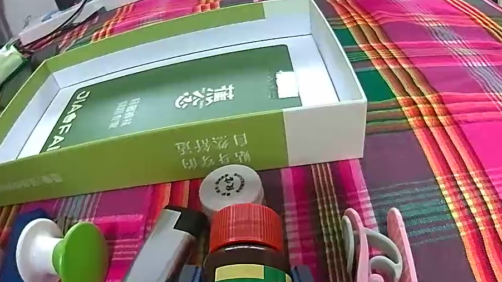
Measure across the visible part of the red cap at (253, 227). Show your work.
Actual size ≈ 2.4 cm
Opposite edges: (211, 227), (281, 227)
Size in pixels = 281 - 211 = 70 px
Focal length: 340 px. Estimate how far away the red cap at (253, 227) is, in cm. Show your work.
Depth = focal length · actual size / size in pixels = 340 · 2.4 / 70 = 11.7 cm
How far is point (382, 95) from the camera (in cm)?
18.8
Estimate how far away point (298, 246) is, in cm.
13.6
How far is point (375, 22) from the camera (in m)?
0.255
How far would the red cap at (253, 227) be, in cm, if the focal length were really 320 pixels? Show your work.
Depth = focal length · actual size / size in pixels = 320 · 2.4 / 70 = 11.0 cm
